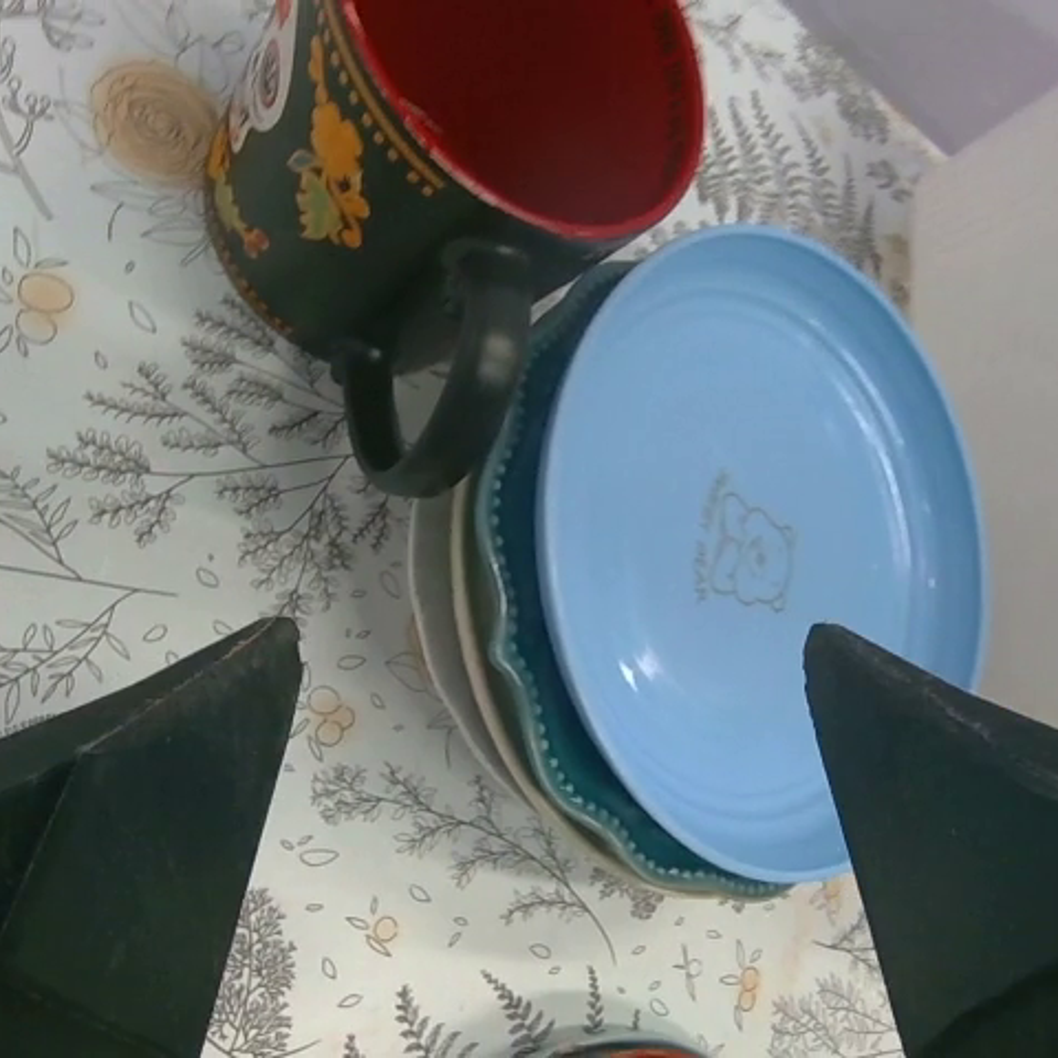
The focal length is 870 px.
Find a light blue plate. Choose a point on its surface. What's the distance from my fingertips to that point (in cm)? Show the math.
Where the fingertips would meet: at (550, 641), depth: about 14.9 cm
Light blue plate: at (759, 479), depth: about 28.7 cm
Ahead = object depth - fingertip depth = 28.7 - 14.9 = 13.8 cm
Right of the fingertips: about 6.8 cm
Down from the fingertips: about -3.7 cm
Total distance = sqrt(ahead^2 + right^2 + down^2) = sqrt(13.8^2 + 6.8^2 + (-3.7)^2) = 15.8 cm
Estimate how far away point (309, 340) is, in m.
0.260
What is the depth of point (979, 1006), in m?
0.088
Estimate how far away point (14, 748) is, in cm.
8.9
